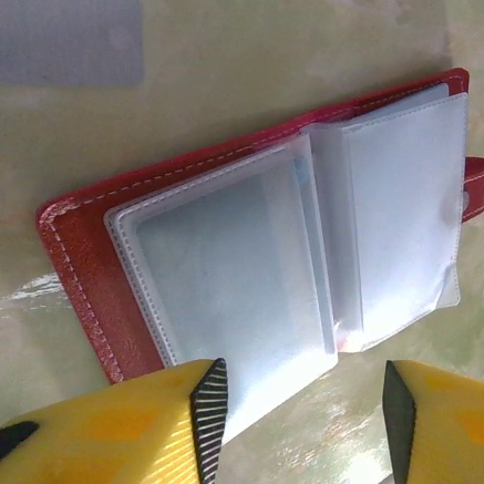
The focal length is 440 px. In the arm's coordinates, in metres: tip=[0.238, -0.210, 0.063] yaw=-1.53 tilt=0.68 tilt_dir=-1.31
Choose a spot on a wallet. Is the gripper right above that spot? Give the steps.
Wallet: pixel (278, 248)
Going straight down, the gripper lands at: (221, 283)
Offset right in the picture ≈ 0.019 m
Offset up in the picture ≈ 0.006 m
Picture right, in the arm's axes = (cos(yaw), sin(yaw)) = (cos(-1.53), sin(-1.53)) = (0.041, -0.999)
Picture up, in the arm's axes = (-sin(yaw), cos(yaw)) = (0.999, 0.041)
Move = offset right × picture right + offset up × picture up = 0.019 × (0.041, -0.999) + 0.006 × (0.999, 0.041) = (0.007, -0.019) m
Target = tip + move = (0.238, -0.210) + (0.007, -0.019) = (0.245, -0.229) m
Distance to move = √(0.007² + (-0.019)²) = 0.02025 m
Lined up (within 0.02 m)? 0.02025 ≥ 0.02, so no
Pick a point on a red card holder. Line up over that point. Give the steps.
Red card holder: pixel (73, 234)
Going straight down, the gripper lands at: (221, 283)
Offset right in the picture ≈ -0.034 m
Offset up in the picture ≈ 0.020 m
Picture right, in the arm's axes = (cos(yaw), sin(yaw)) = (cos(-1.53), sin(-1.53)) = (0.041, -0.999)
Picture up, in the arm's axes = (-sin(yaw), cos(yaw)) = (0.999, 0.041)
Move = offset right × picture right + offset up × picture up = -0.034 × (0.041, -0.999) + 0.020 × (0.999, 0.041) = (0.019, 0.035) m
Target = tip + move = (0.238, -0.210) + (0.019, 0.035) = (0.257, -0.175) m
Distance to move = √(0.019² + 0.035²) = 0.040 m
Already lined up (within 0.02 m)? 0.040 ≥ 0.02, so no
